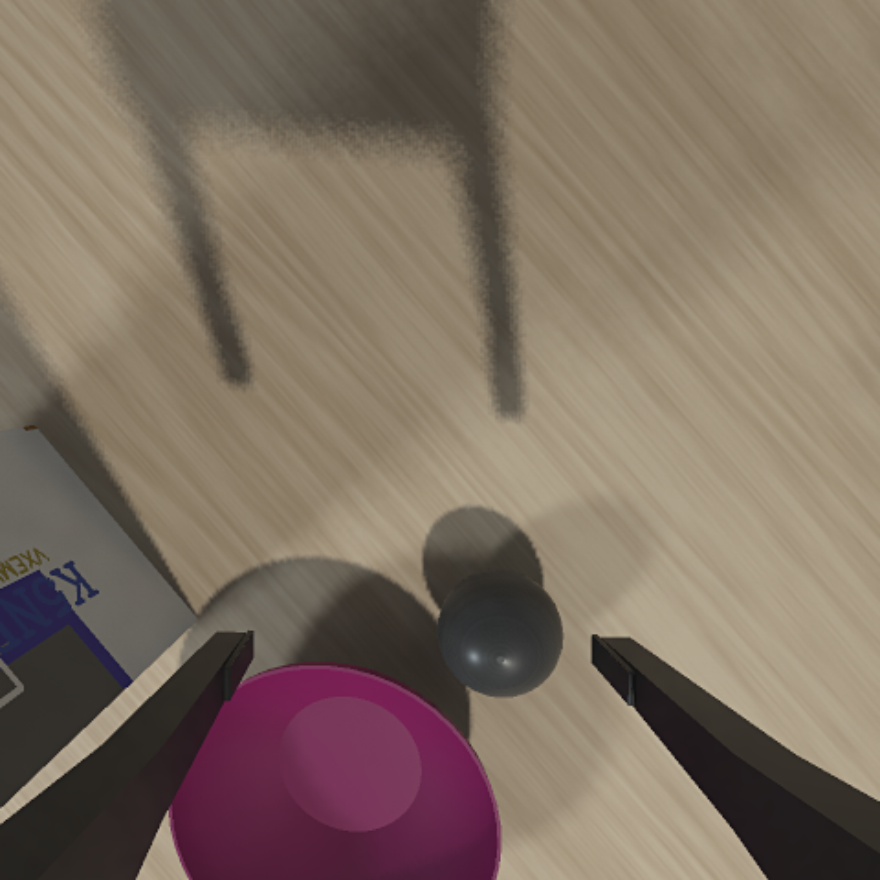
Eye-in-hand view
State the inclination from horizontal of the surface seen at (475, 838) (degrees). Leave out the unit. 54
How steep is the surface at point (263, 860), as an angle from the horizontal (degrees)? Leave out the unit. 47
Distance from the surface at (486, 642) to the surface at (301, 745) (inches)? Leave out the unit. 3.8
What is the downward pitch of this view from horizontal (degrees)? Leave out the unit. 81
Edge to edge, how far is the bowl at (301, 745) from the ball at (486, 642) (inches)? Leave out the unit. 0.4
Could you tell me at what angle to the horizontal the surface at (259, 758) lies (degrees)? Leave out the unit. 39
